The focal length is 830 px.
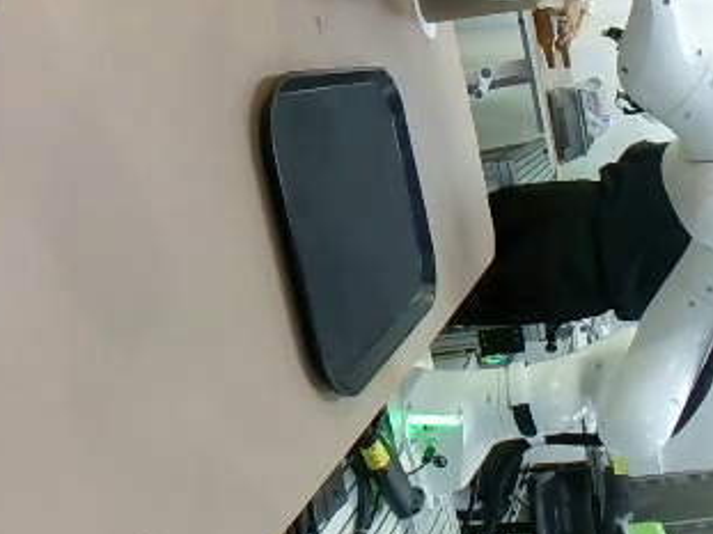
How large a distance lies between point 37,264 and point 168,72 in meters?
0.176

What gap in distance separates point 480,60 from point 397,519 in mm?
1842

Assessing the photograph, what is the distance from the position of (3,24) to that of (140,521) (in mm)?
260

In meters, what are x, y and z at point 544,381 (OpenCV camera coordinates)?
(0.265, 0.163, 1.148)

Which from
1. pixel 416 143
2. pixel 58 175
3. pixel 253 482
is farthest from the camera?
pixel 416 143

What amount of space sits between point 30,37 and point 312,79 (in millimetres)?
322

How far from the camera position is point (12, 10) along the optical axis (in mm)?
368

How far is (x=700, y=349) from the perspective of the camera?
1.015 m

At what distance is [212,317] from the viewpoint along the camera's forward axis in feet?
1.673

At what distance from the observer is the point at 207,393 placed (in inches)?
19.39

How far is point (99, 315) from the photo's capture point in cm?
41.0

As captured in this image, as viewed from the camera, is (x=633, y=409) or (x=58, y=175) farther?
(x=633, y=409)

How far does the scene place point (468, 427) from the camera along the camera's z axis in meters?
1.166

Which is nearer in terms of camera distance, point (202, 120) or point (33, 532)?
point (33, 532)

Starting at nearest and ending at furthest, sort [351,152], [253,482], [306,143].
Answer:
[253,482], [306,143], [351,152]

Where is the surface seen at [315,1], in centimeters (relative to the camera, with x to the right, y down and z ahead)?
(-3.9, -24.1, 72.9)

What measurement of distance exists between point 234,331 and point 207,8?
0.221 m

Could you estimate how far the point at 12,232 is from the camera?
0.357 meters

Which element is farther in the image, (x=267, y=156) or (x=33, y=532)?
(x=267, y=156)

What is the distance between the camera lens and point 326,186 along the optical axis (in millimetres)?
688

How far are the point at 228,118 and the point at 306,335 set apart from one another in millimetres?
178

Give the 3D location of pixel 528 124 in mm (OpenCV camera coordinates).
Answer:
(566, -472, 2681)

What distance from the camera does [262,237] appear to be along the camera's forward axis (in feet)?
1.922
